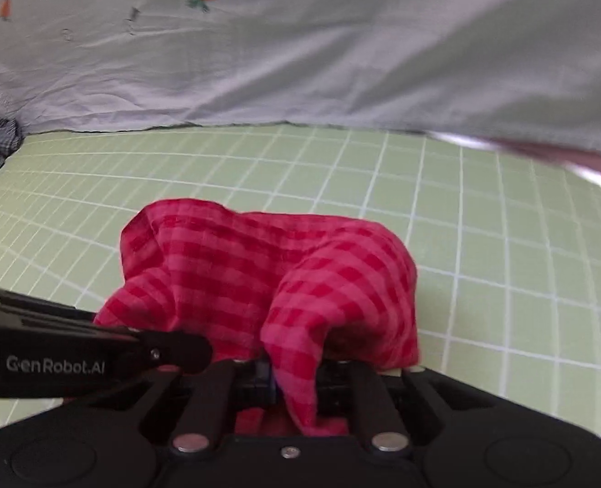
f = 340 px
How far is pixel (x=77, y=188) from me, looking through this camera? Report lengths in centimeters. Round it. 35 cm.
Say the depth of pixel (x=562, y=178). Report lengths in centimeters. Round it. 26 cm.
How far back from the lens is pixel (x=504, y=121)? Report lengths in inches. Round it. 11 in.
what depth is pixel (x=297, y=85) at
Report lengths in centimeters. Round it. 34 cm.
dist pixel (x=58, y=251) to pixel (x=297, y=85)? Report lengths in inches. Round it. 12 in.
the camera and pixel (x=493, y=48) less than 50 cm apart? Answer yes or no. Yes.
